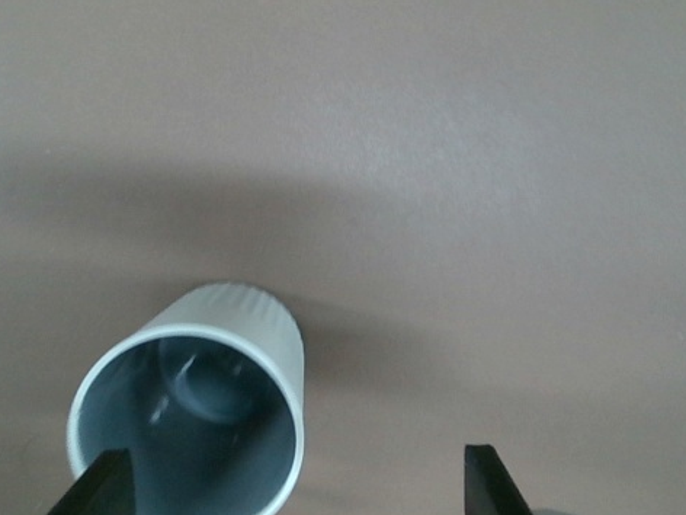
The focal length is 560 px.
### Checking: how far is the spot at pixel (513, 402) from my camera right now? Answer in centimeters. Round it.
30 centimeters

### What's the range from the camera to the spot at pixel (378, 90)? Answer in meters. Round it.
0.27 meters

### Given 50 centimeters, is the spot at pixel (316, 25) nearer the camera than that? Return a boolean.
True

